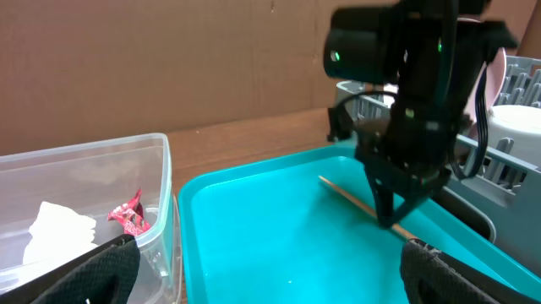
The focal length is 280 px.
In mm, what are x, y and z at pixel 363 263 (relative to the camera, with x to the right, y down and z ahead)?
(95, 113, 281)

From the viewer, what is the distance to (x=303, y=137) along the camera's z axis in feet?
1.781

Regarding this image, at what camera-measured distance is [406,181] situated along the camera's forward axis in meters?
0.231

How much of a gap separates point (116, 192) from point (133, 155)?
60mm

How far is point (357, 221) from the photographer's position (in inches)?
13.04

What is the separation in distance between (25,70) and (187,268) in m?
0.467

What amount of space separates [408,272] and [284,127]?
504 mm

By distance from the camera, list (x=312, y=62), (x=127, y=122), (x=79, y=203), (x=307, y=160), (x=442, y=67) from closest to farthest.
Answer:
(x=442, y=67) < (x=79, y=203) < (x=307, y=160) < (x=127, y=122) < (x=312, y=62)

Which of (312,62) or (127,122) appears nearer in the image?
(127,122)

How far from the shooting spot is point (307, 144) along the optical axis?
0.514 meters

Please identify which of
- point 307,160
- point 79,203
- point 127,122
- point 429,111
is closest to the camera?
point 429,111

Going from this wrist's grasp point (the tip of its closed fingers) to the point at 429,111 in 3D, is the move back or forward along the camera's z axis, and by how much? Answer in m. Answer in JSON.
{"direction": "forward", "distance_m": 0.127}

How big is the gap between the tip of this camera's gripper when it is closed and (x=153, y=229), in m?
0.133

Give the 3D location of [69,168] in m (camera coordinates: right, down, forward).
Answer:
(-0.238, 0.018, 0.321)

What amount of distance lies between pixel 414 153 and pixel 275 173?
223 millimetres

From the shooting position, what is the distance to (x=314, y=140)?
1.728ft

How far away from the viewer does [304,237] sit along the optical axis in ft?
1.028

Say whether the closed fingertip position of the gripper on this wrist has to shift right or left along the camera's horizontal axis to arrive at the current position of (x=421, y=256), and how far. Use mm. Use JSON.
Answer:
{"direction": "right", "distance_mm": 47}

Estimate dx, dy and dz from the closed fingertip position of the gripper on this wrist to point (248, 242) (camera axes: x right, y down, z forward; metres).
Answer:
(-0.025, 0.068, 0.215)

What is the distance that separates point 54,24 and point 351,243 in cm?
56.5

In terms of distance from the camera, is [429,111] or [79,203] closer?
[429,111]

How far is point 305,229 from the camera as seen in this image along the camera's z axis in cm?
32.5

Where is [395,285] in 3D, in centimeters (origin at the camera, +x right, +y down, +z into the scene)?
(11.7, 12.6, 25.8)

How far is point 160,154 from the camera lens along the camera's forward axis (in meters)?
0.338

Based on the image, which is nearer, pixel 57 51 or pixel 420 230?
pixel 420 230

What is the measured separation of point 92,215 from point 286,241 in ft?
0.826

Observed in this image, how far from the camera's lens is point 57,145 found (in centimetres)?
54.0
